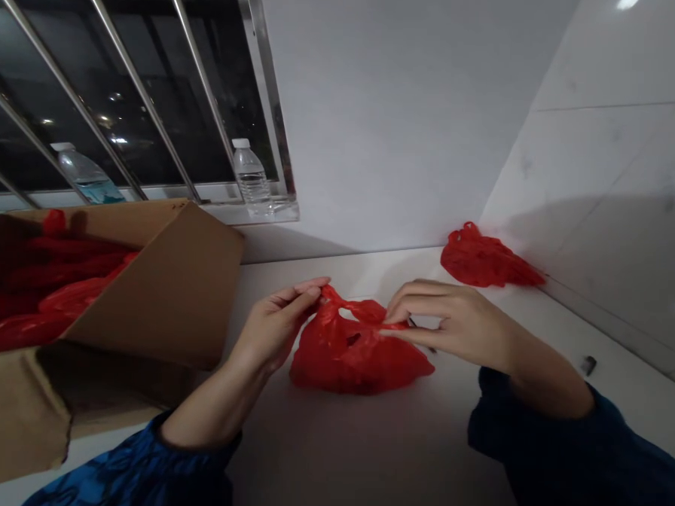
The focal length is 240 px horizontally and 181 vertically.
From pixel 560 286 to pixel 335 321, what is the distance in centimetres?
55.2

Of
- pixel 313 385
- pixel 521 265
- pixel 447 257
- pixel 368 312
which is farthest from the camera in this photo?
pixel 447 257

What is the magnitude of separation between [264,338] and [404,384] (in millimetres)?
238

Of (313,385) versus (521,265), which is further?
(521,265)

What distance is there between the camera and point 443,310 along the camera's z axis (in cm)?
19.0

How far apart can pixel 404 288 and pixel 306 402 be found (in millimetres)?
291

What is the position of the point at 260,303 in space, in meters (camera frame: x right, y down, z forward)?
(-0.087, 0.075, 0.277)

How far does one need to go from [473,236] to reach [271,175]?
2.170 feet

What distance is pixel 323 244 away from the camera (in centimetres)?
63.9

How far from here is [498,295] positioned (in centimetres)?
54.0

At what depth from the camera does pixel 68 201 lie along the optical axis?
710mm

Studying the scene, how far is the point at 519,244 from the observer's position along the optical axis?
589 millimetres

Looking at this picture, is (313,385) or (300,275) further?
(300,275)

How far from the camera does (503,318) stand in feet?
0.63

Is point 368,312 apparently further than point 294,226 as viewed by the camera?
No

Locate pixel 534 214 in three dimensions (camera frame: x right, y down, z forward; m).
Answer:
(0.454, -0.117, 0.528)

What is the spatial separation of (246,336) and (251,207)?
1.554ft

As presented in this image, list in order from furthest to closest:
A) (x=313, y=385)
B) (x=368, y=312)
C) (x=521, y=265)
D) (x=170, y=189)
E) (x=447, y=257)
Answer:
(x=170, y=189)
(x=447, y=257)
(x=521, y=265)
(x=313, y=385)
(x=368, y=312)

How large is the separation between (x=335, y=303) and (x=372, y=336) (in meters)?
0.06

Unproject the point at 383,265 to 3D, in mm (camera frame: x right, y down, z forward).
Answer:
(129, 45, 666)

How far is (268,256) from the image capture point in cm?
65.1

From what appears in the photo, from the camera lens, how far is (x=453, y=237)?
703mm

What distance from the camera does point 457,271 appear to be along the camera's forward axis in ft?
1.95
